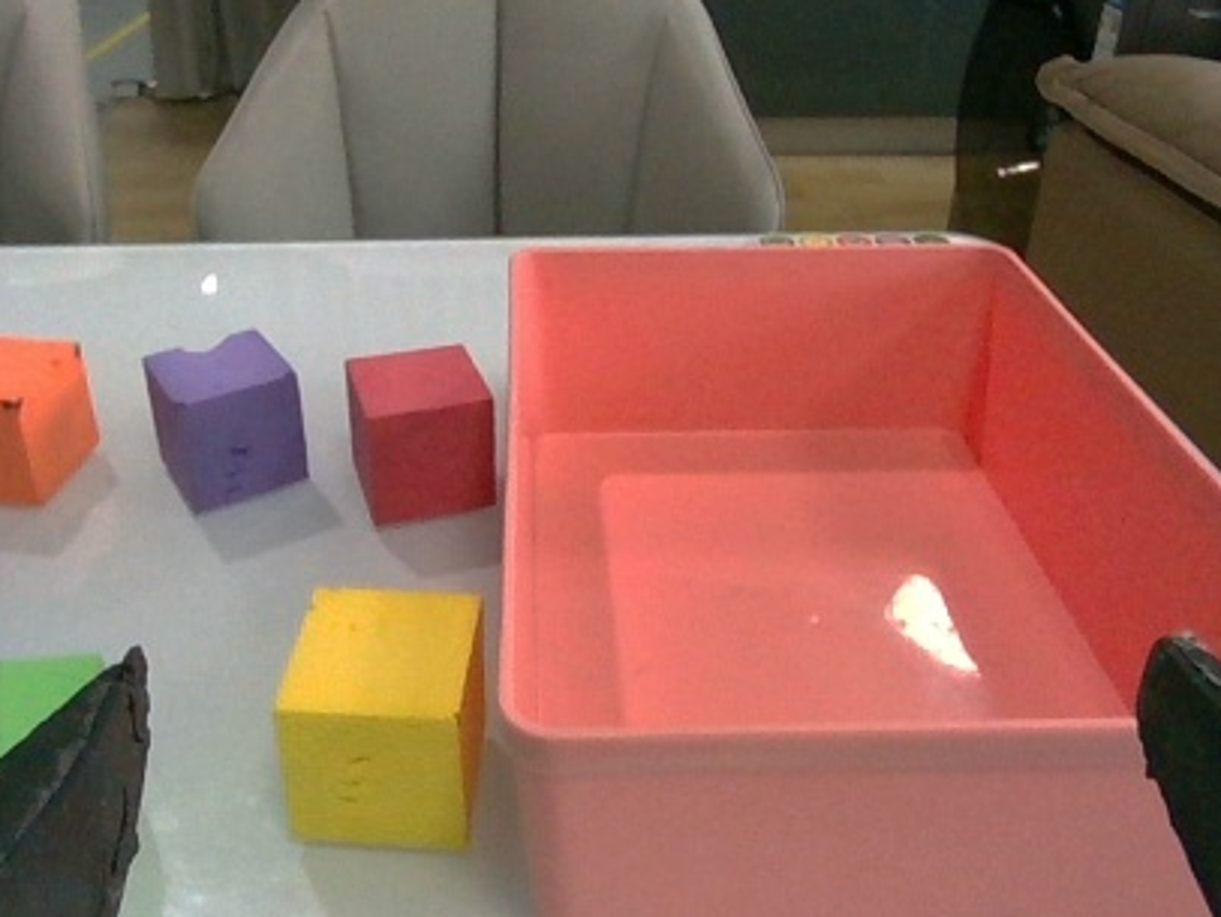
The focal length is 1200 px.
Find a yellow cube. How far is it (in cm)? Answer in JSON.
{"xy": [380, 699], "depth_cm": 38.1}
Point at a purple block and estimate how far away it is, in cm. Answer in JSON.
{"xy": [227, 404], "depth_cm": 56.0}
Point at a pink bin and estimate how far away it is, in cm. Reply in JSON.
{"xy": [852, 545], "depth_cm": 54.9}
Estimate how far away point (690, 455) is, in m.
0.617
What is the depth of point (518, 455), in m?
0.422
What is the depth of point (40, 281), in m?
0.839
